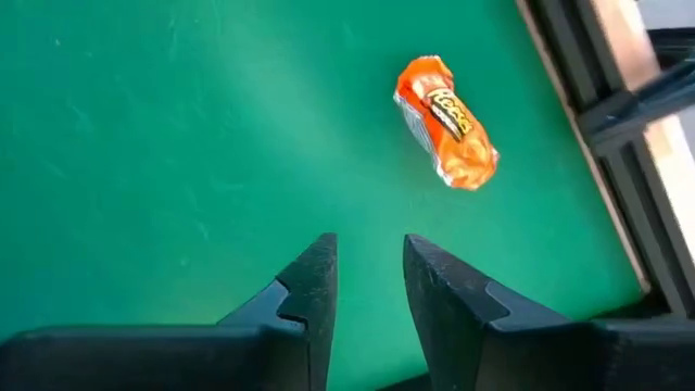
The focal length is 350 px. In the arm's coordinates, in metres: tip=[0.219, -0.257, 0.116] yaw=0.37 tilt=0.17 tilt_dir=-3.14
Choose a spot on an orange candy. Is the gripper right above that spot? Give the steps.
Orange candy: at (445, 126)
Spot straight below the gripper: (391, 169)
Gap right in the picture ≈ 0.027 m
Gap up in the picture ≈ 0.029 m
Picture right, in the arm's axes = (cos(yaw), sin(yaw)) = (cos(0.37), sin(0.37)) = (0.932, 0.362)
Picture up, in the arm's axes = (-sin(yaw), cos(yaw)) = (-0.362, 0.932)
Move = gap right × picture right + gap up × picture up = 0.027 × (0.932, 0.362) + 0.029 × (-0.362, 0.932) = (0.015, 0.037) m
Goal = tip + move = (0.219, -0.257) + (0.015, 0.037) = (0.234, -0.220) m
Length of the move = √(0.015² + 0.037²) = 0.040 m
Lined up (within 0.02 m)? 0.040 ≥ 0.02, so no
